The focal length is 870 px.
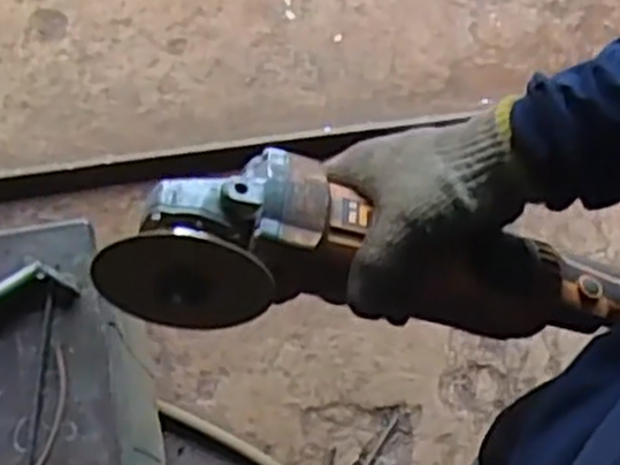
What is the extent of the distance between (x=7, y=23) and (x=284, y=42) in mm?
475

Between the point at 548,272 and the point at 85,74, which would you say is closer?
the point at 548,272

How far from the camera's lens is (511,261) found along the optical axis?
49.5 centimetres

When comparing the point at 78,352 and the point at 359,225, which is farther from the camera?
the point at 78,352

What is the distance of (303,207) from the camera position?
458 millimetres

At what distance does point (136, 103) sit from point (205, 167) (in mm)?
178

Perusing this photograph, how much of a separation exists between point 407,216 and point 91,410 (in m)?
0.385

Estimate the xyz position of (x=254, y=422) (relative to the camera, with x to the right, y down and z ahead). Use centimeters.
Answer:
(-7.8, 26.9, 123.2)

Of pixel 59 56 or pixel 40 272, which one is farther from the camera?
pixel 59 56

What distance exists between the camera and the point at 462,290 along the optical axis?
1.601 ft

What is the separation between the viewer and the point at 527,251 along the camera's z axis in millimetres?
504

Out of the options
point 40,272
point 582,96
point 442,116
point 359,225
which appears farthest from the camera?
point 442,116

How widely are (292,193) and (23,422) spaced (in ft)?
1.244

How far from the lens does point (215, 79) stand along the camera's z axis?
140.8 cm

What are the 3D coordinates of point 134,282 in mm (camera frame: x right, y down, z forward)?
(-90, 25, 444)

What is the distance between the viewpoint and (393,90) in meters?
1.443

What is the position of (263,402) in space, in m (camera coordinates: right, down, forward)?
(-0.066, 0.243, 1.247)

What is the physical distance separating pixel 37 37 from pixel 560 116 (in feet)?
3.972

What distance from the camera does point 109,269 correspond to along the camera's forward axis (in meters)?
0.435

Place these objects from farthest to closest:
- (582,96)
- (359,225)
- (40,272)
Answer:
(40,272) → (359,225) → (582,96)

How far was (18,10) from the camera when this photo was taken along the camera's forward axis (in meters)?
1.494

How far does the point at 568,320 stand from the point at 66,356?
418 millimetres

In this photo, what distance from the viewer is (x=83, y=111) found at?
1403 mm
